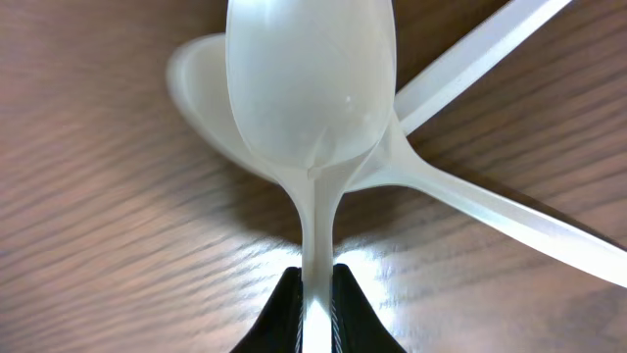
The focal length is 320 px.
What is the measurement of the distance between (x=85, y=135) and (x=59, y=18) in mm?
35

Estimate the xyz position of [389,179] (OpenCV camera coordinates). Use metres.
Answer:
(0.024, 0.002, 0.098)

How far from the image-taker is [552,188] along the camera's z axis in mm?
99

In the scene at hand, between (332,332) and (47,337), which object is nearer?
(332,332)

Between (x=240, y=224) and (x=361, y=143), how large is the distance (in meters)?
0.05

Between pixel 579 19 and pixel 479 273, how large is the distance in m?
0.08

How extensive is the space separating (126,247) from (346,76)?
9.8 cm

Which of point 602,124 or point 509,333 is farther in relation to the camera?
point 509,333

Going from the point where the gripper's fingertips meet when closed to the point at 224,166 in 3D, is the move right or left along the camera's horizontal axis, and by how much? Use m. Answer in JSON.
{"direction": "left", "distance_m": 0.028}

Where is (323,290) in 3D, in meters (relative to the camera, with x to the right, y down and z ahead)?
(0.004, 0.035, 0.095)

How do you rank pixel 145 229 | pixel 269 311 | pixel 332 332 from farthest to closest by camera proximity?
pixel 145 229 → pixel 332 332 → pixel 269 311

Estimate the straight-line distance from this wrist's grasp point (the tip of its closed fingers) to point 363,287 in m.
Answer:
0.03

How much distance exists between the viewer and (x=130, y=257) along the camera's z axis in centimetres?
11.6

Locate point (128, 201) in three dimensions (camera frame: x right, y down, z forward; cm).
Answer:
(-6.3, 0.9, 11.0)

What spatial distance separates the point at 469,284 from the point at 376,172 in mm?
56

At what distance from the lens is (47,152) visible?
0.11 m

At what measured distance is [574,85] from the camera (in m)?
0.09

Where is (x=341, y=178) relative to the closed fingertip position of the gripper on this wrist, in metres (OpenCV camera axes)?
(0.009, -0.034, 0.000)

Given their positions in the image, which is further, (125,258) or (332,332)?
(125,258)

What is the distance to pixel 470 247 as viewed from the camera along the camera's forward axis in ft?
0.35

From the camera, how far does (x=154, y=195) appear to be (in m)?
0.11

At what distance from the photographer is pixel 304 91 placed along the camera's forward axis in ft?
0.28

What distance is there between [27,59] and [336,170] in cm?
10.1

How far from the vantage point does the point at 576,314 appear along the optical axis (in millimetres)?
113

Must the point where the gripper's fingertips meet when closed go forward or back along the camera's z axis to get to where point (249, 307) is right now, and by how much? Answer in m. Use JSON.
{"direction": "forward", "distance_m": 0.025}

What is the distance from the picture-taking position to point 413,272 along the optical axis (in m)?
0.11

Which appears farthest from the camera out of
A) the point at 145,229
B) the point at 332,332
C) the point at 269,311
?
the point at 145,229
